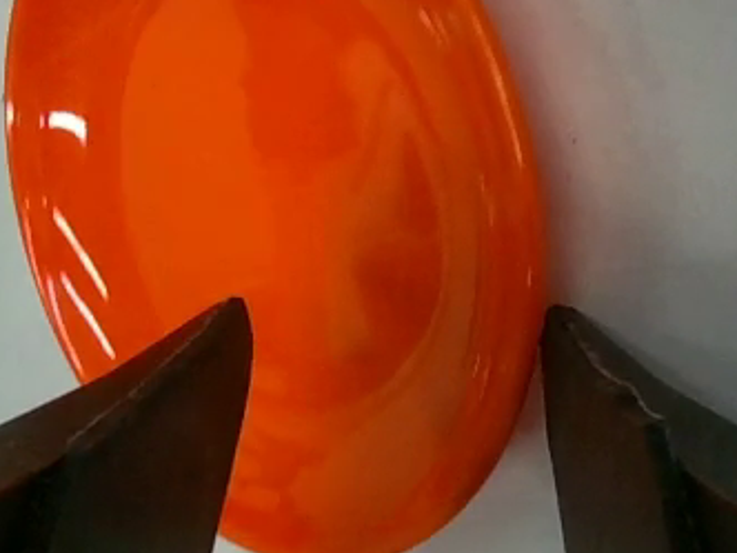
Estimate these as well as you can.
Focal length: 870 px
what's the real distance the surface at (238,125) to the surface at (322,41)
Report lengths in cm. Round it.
3
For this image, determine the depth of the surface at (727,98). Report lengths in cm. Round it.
12
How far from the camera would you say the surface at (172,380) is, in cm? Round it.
11
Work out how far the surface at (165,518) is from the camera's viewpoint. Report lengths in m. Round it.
0.11
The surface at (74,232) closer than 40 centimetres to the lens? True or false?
true
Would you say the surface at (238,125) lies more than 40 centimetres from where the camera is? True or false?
false
